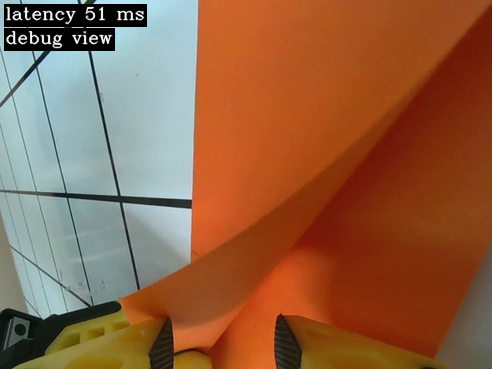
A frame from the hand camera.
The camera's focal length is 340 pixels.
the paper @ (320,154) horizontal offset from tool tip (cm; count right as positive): 2.6
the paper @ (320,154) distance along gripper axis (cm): 2.0
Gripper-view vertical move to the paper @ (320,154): up
